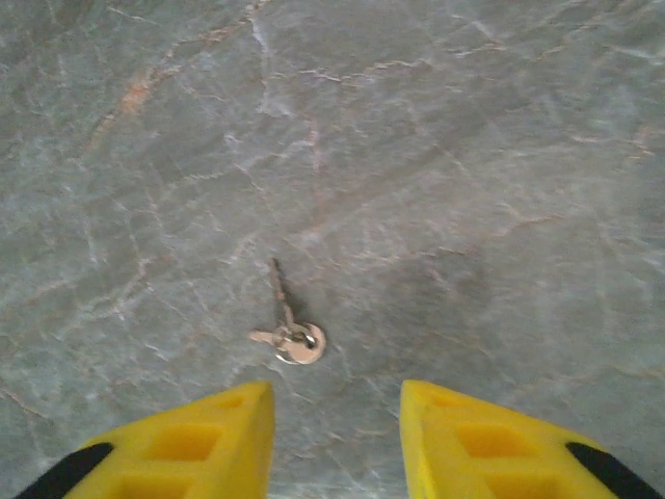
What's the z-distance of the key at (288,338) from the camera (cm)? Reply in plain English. Approximately 15.2 cm.
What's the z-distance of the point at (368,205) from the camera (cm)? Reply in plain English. Approximately 14.7 cm.
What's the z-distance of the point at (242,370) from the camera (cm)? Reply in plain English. Approximately 15.6 cm.
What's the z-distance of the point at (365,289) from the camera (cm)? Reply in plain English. Approximately 14.6 cm.
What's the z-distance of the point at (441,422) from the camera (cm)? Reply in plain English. Approximately 7.0 cm.
